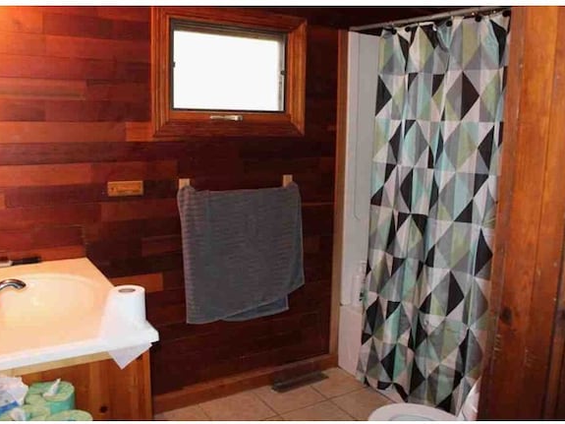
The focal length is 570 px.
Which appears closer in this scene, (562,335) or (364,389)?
(562,335)

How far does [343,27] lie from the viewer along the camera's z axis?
294 centimetres

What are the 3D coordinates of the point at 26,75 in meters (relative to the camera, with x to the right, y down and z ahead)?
(-1.01, -0.54, 2.24)

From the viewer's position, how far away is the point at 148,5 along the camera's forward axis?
2406 mm

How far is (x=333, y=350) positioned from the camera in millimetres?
3272

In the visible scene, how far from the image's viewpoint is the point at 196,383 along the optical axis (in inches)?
113

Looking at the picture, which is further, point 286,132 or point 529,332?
point 286,132

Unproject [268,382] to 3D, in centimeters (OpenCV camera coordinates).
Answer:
(-7, 91, 305)

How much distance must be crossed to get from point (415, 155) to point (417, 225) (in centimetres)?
34

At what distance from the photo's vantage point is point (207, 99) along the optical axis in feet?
8.81

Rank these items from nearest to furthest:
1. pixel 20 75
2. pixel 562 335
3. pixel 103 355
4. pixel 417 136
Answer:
pixel 562 335, pixel 103 355, pixel 20 75, pixel 417 136

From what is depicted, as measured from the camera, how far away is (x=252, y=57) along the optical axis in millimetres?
2768

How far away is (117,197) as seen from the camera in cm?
251

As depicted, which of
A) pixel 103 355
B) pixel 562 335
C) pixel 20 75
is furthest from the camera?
pixel 20 75

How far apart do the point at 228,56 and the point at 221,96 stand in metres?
0.19

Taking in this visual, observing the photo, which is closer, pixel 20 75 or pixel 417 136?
pixel 20 75

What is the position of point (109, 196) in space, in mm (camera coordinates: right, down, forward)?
(-757, -69, 2493)

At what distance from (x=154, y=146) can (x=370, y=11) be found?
123 centimetres

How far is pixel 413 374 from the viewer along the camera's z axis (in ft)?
9.39

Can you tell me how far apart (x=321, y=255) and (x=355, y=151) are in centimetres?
59

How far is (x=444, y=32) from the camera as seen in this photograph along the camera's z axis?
2.57 m

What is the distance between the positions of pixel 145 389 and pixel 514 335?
1.19m

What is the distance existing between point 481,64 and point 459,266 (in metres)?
0.88
